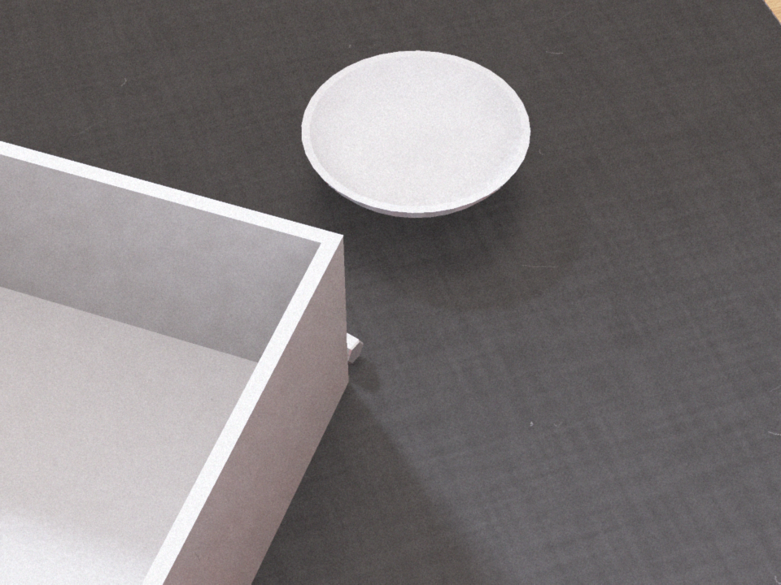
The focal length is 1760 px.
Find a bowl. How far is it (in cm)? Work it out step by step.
Location: (416, 133)
Edges: (302, 134), (529, 134)
Apparent span = 529 - 302 = 227 px
Real span: about 8.4 cm
Depth = focal length * real span / apparent span = 1760 * 8.4 / 227 = 65.1 cm
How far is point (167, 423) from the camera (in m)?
0.585
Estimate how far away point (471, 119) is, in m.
0.672
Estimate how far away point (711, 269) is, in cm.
63.2
